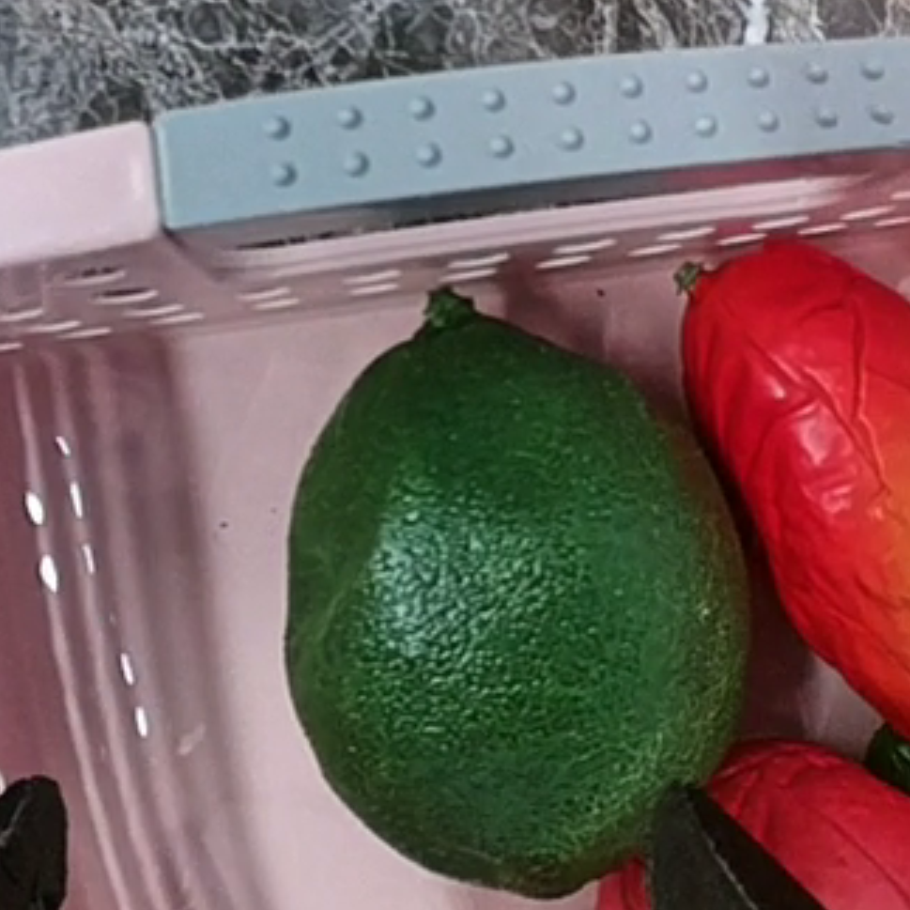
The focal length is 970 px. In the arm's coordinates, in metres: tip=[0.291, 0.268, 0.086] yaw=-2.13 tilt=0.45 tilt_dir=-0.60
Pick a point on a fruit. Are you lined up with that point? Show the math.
Fruit: at (522, 615)
Going straight down, the gripper lands at: (356, 767)
Gap right in the image ≈ 0.019 m
Gap up in the image ≈ 0.022 m
Image right, in the arm's axes = (cos(yaw), sin(yaw)) = (cos(-2.13), sin(-2.13)) = (-0.531, -0.848)
Image up, in the arm's axes = (-sin(yaw), cos(yaw)) = (0.848, -0.531)
Move = gap right * image right + gap up * image up = 0.019 * (-0.531, -0.848) + 0.022 * (0.848, -0.531) = (0.009, -0.028) m
Goal = tip + move = (0.291, 0.268) + (0.009, -0.028) = (0.300, 0.240) m
Length of the move = sqrt(0.009^2 + (-0.028)^2) = 0.029 m
Lined up (within 0.02 m)? 0.029 >= 0.02, so no
